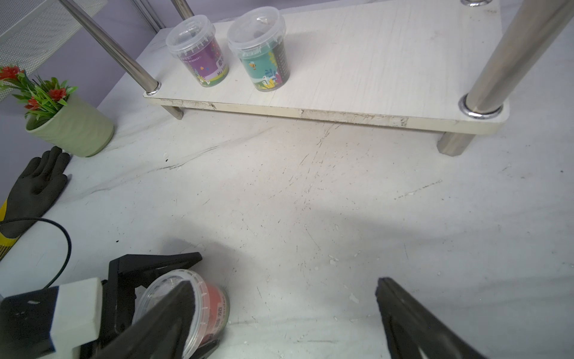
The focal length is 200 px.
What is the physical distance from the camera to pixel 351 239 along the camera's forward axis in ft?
0.73

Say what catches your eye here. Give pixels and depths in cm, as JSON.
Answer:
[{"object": "shelf", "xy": [357, 62], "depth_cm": 25.0}]

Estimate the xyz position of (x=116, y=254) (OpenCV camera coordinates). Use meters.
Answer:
(-0.252, 0.112, 0.303)

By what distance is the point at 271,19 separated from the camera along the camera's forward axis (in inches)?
9.09

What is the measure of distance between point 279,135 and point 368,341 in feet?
0.84

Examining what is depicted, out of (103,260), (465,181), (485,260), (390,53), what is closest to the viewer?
(485,260)

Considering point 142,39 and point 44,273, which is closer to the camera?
point 44,273

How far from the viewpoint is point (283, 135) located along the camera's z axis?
12.44 inches

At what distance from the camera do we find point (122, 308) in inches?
7.60

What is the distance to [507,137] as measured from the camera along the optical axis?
224 mm

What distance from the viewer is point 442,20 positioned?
0.24m

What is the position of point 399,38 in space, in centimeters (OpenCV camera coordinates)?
(14.3, -15.7, 24.8)

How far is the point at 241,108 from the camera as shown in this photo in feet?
0.93

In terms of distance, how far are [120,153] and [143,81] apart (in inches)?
6.52

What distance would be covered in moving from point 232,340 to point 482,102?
1.031ft

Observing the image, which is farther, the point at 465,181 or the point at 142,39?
the point at 142,39

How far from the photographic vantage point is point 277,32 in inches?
8.57

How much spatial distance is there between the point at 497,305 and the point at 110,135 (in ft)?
2.15
